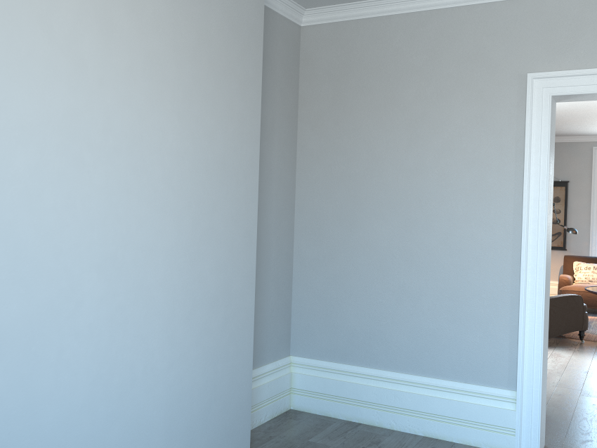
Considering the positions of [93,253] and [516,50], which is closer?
[93,253]

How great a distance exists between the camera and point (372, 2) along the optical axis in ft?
13.1

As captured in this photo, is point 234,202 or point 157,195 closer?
point 157,195

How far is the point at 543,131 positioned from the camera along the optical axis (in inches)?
140

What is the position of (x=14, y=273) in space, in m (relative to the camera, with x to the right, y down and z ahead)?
(-0.95, 0.17, 2.11)

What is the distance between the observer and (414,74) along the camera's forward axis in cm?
393

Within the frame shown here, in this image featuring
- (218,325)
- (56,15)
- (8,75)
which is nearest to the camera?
(8,75)

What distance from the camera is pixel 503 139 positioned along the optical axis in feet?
12.0

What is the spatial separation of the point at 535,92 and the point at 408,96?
773 millimetres

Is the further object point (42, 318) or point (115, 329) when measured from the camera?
point (115, 329)

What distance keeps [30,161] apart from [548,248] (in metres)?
2.84

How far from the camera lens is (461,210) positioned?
379cm

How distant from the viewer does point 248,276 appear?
3.37 m

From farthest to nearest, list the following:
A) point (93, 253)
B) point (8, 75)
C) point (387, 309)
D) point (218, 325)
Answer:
point (387, 309)
point (218, 325)
point (93, 253)
point (8, 75)

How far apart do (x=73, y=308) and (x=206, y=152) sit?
1.01 metres

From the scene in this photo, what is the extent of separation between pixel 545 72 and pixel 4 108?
283 cm

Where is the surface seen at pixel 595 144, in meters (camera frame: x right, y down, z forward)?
(4.78, -1.28, 9.95)

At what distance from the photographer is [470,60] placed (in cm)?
376

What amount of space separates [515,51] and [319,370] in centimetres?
238

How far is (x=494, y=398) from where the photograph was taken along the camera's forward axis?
367cm

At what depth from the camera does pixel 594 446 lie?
376cm

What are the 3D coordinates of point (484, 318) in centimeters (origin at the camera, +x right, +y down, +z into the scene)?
(111, 57, 373)

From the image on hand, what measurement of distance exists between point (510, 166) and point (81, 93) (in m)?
2.46
